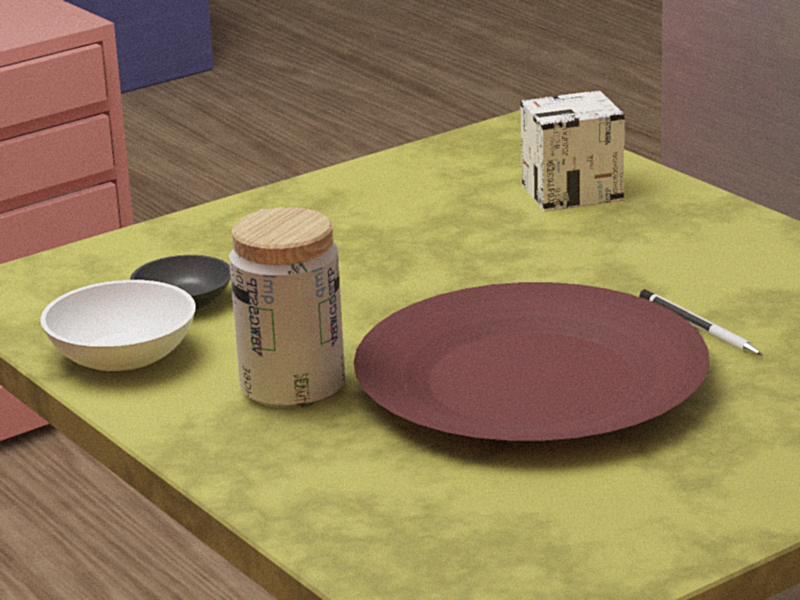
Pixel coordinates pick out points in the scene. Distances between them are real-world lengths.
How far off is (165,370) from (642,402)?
0.34m

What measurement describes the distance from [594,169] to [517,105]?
2075 millimetres

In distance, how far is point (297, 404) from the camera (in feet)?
4.99

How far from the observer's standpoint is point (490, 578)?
1.32 meters

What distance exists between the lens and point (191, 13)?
4.05 m

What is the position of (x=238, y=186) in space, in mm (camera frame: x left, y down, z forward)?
(261, -183, 3589)

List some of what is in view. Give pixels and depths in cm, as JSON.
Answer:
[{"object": "box", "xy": [572, 150], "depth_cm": 180.7}, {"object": "jar", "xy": [287, 307], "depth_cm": 148.8}]

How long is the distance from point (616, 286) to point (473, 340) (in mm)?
145

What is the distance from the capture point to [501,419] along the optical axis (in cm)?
149.1

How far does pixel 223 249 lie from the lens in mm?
1780

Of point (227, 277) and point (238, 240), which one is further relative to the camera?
point (227, 277)

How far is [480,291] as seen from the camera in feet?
5.38

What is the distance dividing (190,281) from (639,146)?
205.7cm

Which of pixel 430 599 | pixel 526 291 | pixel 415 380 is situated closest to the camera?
pixel 430 599

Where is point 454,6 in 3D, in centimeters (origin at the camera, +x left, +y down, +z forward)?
(-10.8, -58.2, 441.2)

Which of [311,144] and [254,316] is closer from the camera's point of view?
[254,316]

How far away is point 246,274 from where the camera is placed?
1487mm

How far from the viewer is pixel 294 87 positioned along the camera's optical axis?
13.165 feet
